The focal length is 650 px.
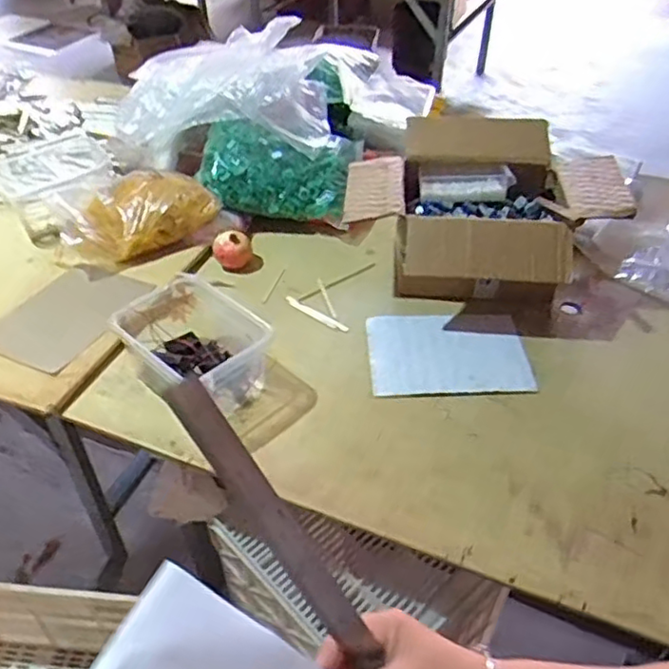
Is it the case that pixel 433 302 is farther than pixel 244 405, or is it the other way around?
pixel 433 302

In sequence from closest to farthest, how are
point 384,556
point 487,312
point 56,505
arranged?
1. point 384,556
2. point 487,312
3. point 56,505

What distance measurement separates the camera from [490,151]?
1414 mm

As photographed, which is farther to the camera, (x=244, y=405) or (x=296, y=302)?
(x=296, y=302)

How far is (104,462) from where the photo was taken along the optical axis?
4.982ft

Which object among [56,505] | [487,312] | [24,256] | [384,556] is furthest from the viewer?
[56,505]

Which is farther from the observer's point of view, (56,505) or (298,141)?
(56,505)

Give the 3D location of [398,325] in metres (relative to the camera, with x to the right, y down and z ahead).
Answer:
(0.124, -0.017, 1.257)

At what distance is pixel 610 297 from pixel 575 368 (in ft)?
0.781

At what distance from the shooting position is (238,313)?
1129mm

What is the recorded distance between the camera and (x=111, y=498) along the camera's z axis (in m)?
1.565

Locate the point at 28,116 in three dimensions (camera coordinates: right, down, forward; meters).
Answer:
(-0.873, -0.623, 1.879)

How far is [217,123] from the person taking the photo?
1488 mm

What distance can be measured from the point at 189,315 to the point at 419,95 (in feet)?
3.132

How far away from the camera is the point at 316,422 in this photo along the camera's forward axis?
3.501ft

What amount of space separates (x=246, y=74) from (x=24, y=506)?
1.374 m

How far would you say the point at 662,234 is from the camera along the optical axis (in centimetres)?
151.1

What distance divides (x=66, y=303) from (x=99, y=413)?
0.382m

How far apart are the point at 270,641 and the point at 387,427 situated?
0.656 m

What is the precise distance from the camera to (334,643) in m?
0.458

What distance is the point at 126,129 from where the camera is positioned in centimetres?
160.8

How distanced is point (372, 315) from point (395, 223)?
187 mm

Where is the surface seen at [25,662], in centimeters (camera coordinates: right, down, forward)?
(-73.2, 77.7, 153.1)
